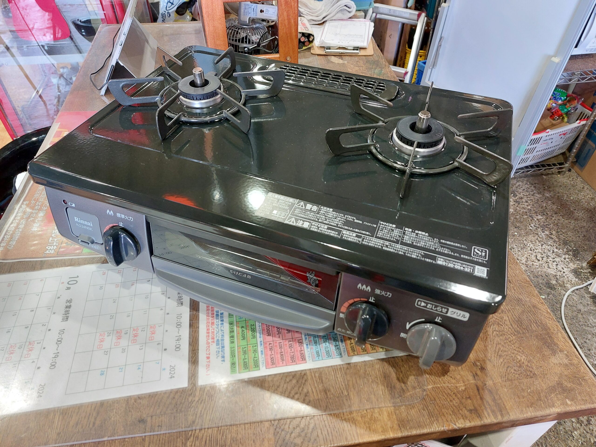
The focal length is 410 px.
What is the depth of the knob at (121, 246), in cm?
52.8
